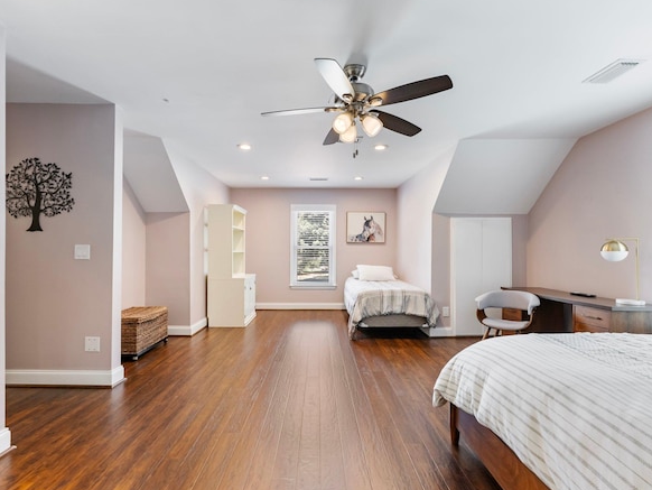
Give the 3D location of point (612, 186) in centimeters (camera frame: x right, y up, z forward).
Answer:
(287, 58, 364)

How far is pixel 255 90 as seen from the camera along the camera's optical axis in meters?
2.83

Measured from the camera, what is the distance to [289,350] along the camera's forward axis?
423 centimetres

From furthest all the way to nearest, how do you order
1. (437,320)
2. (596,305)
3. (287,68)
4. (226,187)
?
1. (226,187)
2. (437,320)
3. (596,305)
4. (287,68)

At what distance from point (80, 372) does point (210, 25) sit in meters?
2.97

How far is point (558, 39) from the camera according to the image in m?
2.17

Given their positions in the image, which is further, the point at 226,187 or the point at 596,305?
the point at 226,187

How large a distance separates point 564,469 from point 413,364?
8.62 ft

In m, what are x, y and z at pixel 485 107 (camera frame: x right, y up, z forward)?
(1.40, 1.21, 3.19)

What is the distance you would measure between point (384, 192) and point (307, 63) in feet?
16.1

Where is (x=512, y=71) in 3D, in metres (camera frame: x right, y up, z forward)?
(1.31, 1.22, 2.55)

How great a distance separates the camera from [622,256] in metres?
3.11

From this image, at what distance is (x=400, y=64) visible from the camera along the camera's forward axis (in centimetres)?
244

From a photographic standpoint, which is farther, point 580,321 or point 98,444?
point 580,321

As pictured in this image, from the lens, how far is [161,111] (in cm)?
329

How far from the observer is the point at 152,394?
2914 millimetres

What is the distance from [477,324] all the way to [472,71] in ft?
11.5

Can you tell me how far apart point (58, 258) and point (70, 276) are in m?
0.19

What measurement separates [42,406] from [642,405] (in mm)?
3572

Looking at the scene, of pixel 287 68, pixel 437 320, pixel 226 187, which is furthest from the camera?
pixel 226 187

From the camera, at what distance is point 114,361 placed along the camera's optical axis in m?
3.12

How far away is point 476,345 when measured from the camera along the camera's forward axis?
2.06 m

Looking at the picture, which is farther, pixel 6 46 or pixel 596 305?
pixel 596 305
